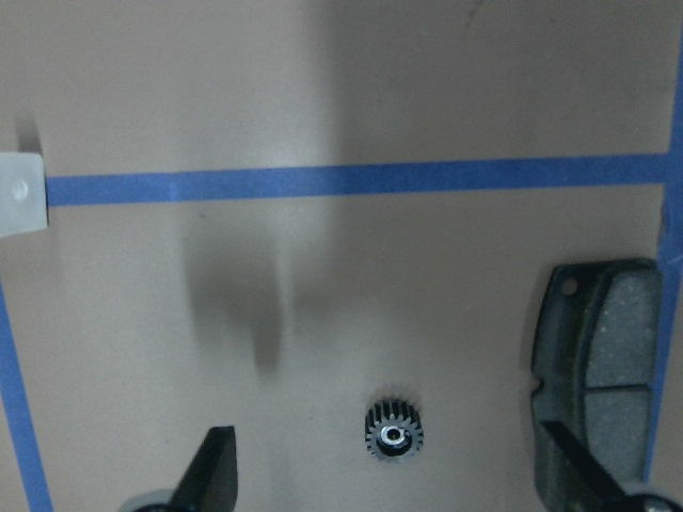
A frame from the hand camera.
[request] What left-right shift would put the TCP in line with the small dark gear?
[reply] right: 0.3in
